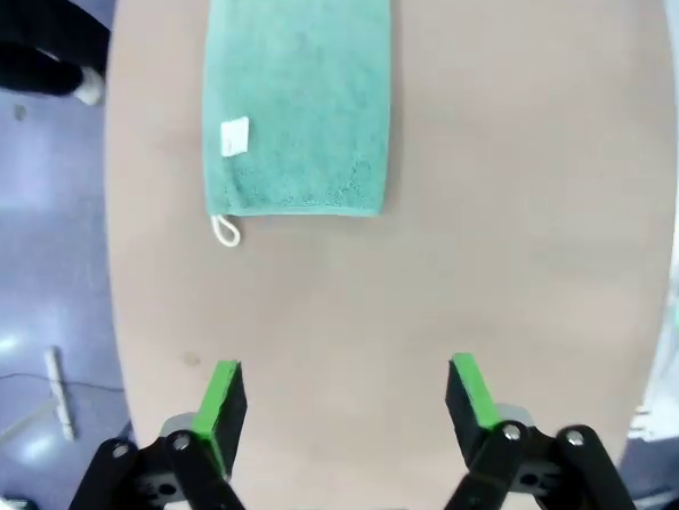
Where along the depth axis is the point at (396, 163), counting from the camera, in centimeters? 35.2 centimeters
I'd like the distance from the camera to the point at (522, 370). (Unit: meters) 0.367 meters
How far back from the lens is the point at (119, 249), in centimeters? 40.8 centimeters
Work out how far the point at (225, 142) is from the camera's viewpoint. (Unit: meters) 0.368 meters
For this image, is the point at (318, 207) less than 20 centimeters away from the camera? No
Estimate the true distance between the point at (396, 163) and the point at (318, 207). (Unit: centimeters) 7.8 centimeters
